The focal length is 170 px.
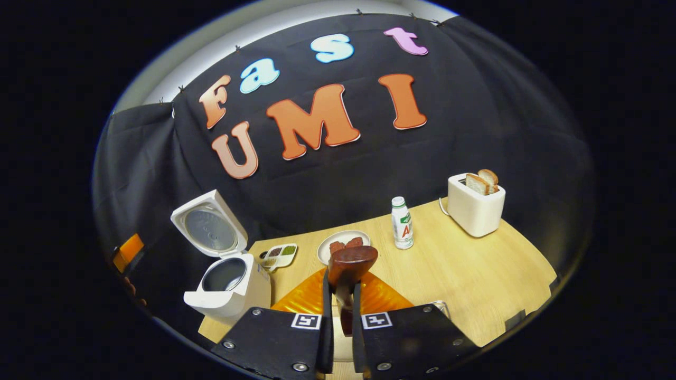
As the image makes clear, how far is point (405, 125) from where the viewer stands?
64.8cm

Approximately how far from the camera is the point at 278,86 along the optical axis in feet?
1.971

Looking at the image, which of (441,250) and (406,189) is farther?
(406,189)

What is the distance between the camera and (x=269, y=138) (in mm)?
718

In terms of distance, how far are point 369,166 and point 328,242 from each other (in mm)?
416

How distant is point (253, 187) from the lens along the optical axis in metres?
0.847

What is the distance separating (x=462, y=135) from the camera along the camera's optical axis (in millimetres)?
621

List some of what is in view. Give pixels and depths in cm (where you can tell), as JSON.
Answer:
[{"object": "wooden spoon", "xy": [351, 266], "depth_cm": 9.1}, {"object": "cooker", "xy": [229, 287]}]

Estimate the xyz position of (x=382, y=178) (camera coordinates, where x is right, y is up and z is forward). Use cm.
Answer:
(19.6, 7.9, 76.4)

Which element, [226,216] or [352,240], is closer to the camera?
[226,216]

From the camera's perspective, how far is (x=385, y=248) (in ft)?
1.812

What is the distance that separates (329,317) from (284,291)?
0.520 metres

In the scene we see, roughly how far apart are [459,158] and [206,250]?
120.0 cm

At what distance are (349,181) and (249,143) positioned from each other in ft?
1.799

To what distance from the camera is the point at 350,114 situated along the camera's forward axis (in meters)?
0.649

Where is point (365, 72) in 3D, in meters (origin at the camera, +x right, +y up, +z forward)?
(0.113, 0.599, 0.551)

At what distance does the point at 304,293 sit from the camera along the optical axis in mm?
92

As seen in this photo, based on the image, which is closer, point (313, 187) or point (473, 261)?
point (473, 261)
